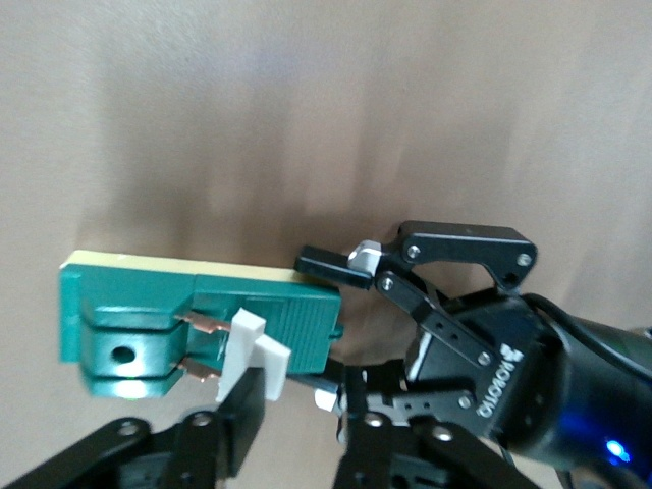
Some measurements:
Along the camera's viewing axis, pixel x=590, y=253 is 9.9 inches out.
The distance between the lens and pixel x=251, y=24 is 6.3 inches.
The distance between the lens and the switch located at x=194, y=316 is 6.3 inches.
